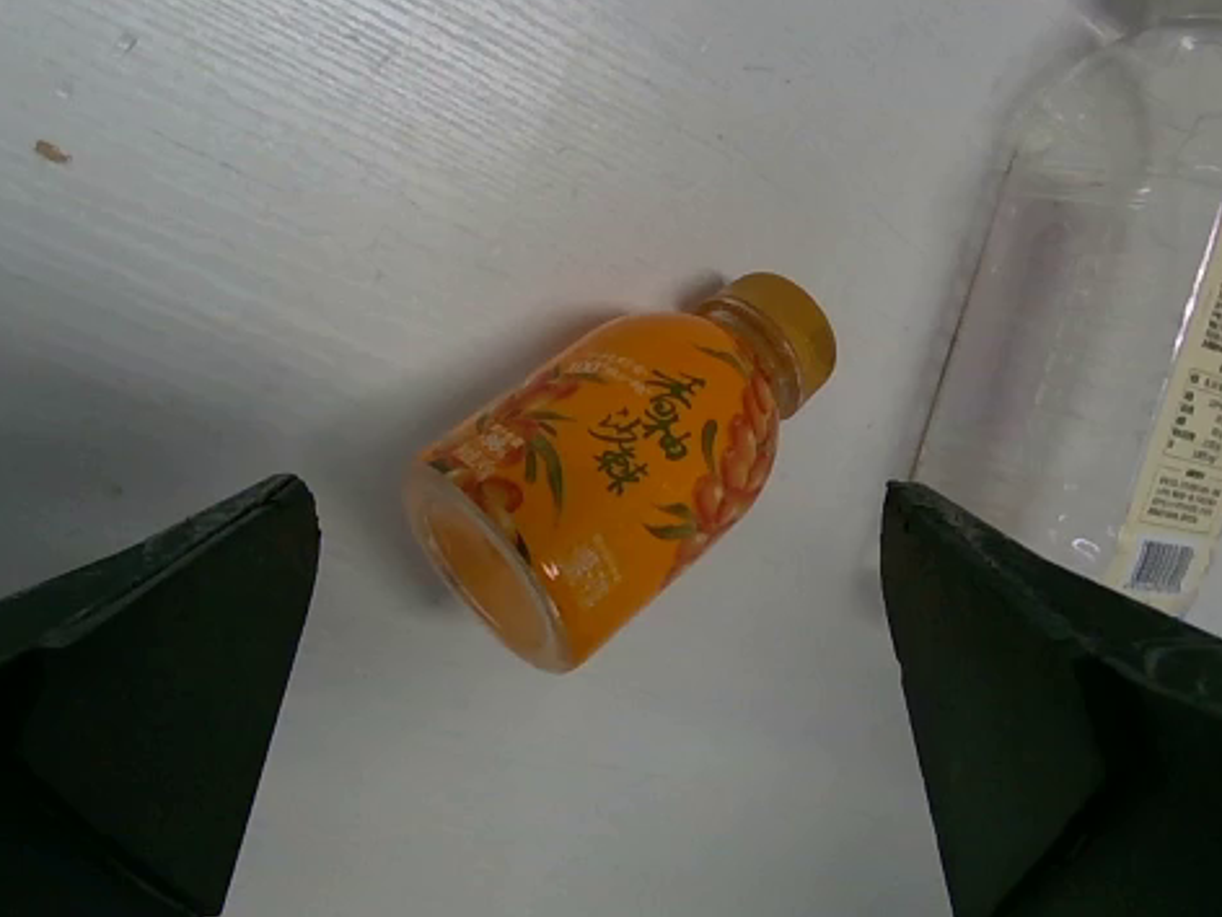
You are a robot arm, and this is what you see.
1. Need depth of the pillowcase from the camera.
I'd need a view that shows the pillowcase, and this one doesn't.
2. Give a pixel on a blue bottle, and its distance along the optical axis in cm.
I don't see a blue bottle.
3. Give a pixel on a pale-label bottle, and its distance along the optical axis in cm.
[1153, 275], 29.0cm
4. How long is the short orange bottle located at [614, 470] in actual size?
That's around 12.3cm.
